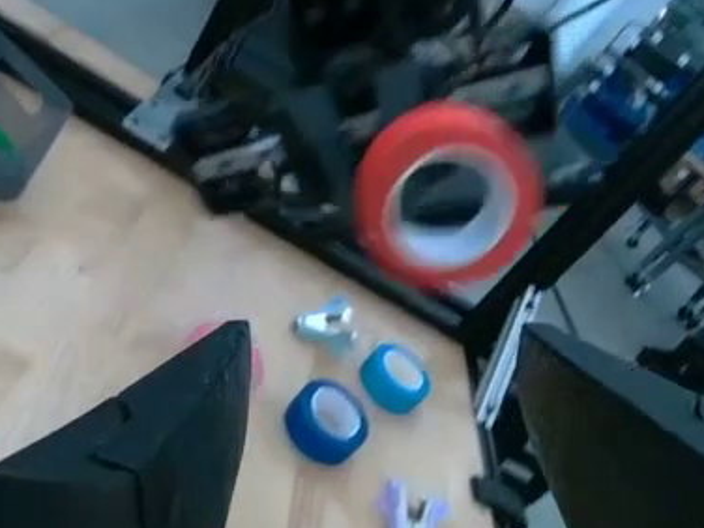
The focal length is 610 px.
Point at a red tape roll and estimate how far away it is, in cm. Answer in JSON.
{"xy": [454, 133], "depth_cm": 19.7}
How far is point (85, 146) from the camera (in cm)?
56.5
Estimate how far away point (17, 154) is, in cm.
43.3
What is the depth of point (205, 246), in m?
0.555
